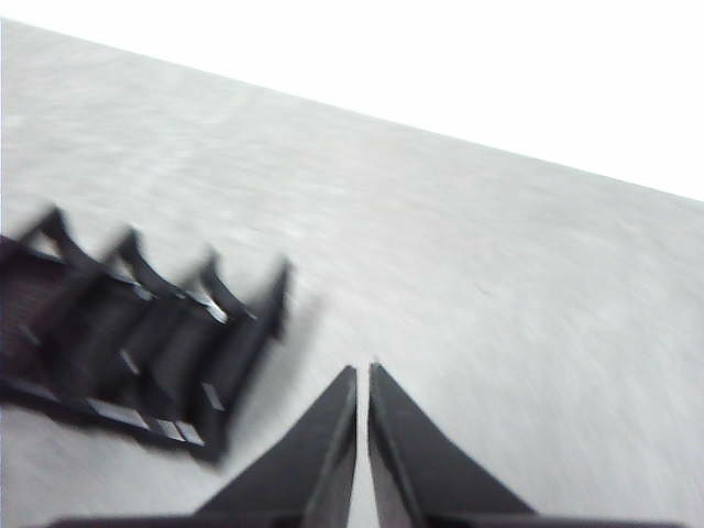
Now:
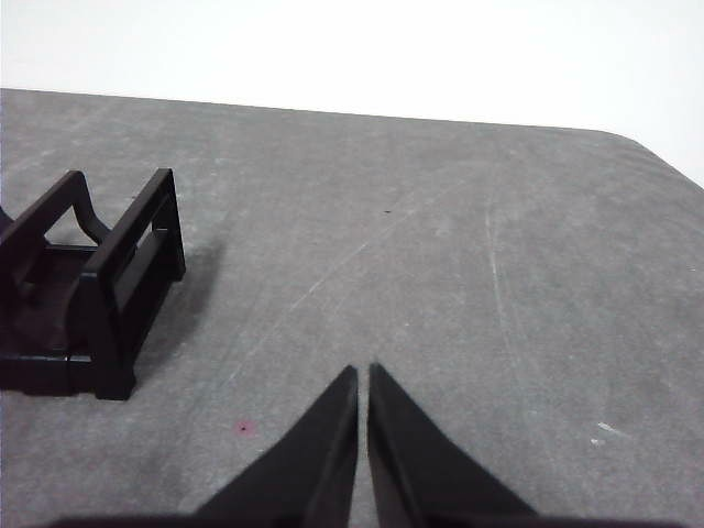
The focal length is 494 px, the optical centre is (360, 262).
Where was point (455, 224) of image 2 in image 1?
[544, 317]
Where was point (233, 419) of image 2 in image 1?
hidden
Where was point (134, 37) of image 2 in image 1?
[271, 32]
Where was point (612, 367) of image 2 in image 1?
out of view
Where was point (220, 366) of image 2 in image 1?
hidden
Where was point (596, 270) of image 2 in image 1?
[676, 408]
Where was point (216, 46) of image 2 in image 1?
[346, 54]
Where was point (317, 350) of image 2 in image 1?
hidden
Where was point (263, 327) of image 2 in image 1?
hidden
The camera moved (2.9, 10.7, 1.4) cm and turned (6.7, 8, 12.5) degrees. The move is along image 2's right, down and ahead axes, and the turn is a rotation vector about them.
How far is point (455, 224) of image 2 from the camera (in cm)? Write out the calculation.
Same point in image 1: (544, 317)
Lens distortion: small
With the camera's turn undone = (544, 317) rotated by (-6.7, -8, -12.5) degrees = (485, 339)
Parallax in y = 339 - 224 = 115 px
Pixels from centre = 339 - 262 = 77 px
Depth = (focal length * move down - pixels from centre * move ahead) / parallax = (494 * 10.7 - 77 * 1.4) / 115 = (5285.8 - 107.8) / 115 = 5178 / 115 = 45.0 cm
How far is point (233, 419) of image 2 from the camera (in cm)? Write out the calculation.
Same point in image 1: hidden, so can't triangulate
Depth by eye: about 25.2 cm
